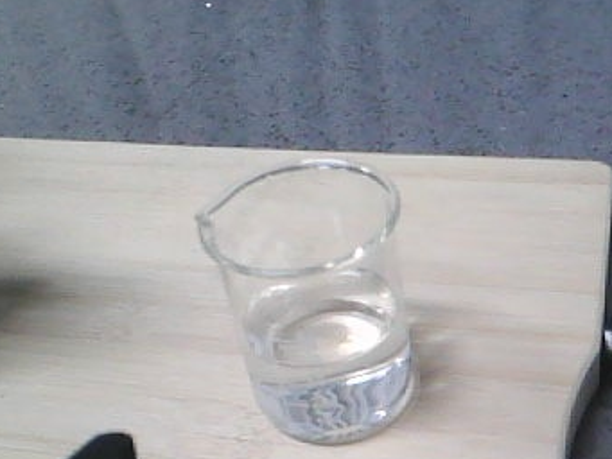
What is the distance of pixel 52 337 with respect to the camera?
0.286 metres

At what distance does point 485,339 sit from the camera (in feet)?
0.828

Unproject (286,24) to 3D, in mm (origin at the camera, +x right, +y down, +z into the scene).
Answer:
(-11, -120, 523)

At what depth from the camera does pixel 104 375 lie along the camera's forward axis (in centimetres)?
26.7

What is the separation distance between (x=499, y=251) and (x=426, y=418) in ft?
0.246

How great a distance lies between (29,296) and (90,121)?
0.166 metres

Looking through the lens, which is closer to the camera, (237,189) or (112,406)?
(237,189)

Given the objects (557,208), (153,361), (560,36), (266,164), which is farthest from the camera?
(560,36)

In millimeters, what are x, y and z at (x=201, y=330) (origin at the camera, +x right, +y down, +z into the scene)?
(-32, 32, 277)

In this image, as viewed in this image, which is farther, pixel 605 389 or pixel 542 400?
pixel 605 389

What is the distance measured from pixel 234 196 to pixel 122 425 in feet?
0.245

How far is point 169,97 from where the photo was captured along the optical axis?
46.3 cm

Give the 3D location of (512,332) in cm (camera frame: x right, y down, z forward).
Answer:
(6.0, 3.0, 25.3)

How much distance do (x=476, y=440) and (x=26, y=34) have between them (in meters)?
0.436

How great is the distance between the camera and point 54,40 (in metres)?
0.550

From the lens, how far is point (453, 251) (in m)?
0.288

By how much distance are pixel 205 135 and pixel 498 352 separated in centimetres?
21.9

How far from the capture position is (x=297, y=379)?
21.5cm

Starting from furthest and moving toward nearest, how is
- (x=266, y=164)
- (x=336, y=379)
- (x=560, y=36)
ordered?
1. (x=560, y=36)
2. (x=266, y=164)
3. (x=336, y=379)

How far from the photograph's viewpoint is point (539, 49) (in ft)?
1.470

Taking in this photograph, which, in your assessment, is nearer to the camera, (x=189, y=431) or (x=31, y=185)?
(x=189, y=431)

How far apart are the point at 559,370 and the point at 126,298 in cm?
14.3

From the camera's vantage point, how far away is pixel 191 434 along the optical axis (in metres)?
0.242
